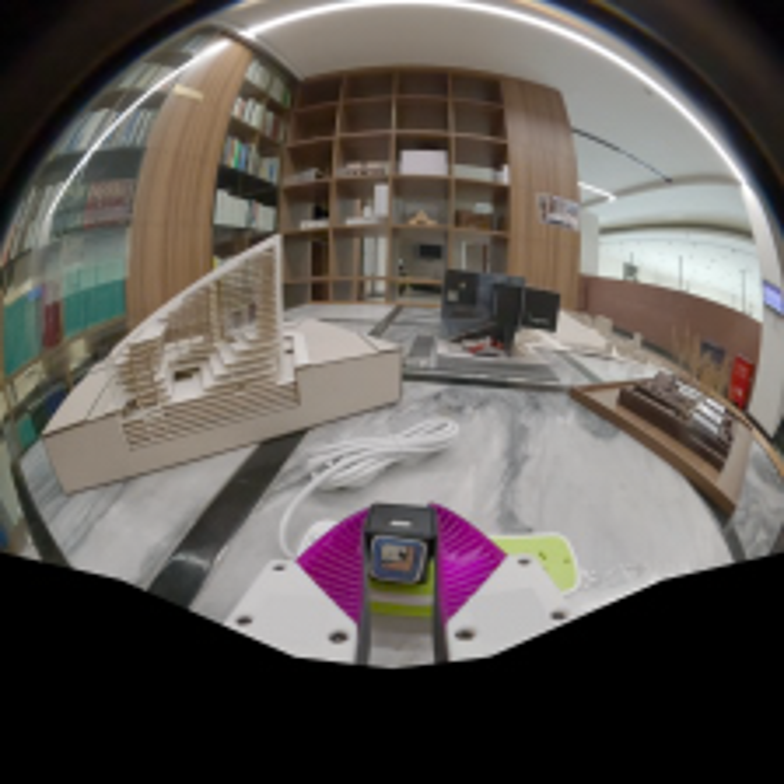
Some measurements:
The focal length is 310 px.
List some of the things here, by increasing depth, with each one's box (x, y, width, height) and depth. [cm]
lime green power strip: [368, 536, 213, 80]; 17.6 cm
white coiled cable: [280, 416, 178, 140]; 29.6 cm
wooden architectural model: [46, 238, 356, 256]; 33.6 cm
white box: [399, 150, 49, 25]; 237.6 cm

